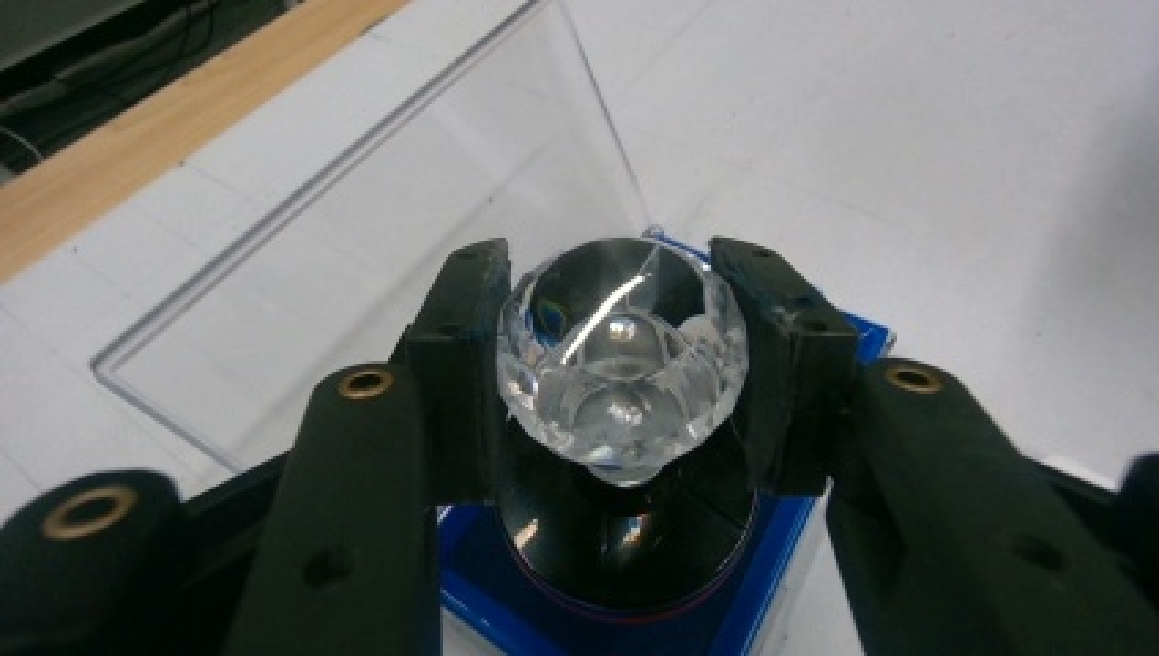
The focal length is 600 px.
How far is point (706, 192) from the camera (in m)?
0.239
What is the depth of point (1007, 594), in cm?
4.8
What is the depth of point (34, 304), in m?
0.229
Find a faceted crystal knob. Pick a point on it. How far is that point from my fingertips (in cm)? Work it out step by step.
Where the fingertips would meet: at (606, 303), depth ≈ 10.8 cm
Faceted crystal knob: at (621, 323), depth ≈ 8.8 cm
Ahead = object depth − fingertip depth = 8.8 − 10.8 = -2.0 cm
Right of the fingertips ≈ 0.1 cm
Down from the fingertips ≈ 0.4 cm
Straight-line distance = √(ahead² + right² + down²) = √((-2.0)² + 0.1² + 0.4²) = 2.0 cm
